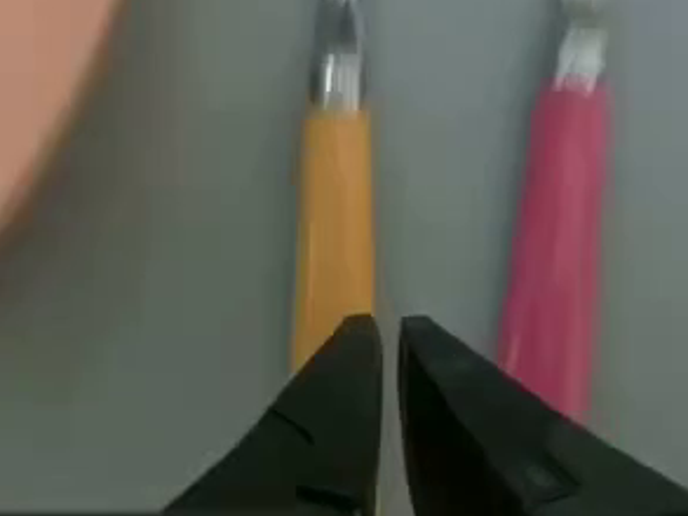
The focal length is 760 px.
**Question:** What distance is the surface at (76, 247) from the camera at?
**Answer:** 175 mm

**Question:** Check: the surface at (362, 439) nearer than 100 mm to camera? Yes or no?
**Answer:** yes

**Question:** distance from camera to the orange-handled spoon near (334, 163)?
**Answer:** 160 mm

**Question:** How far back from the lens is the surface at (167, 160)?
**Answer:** 175 mm

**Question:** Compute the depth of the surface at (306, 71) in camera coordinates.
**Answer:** 174 mm

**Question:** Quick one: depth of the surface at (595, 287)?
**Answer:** 163 mm

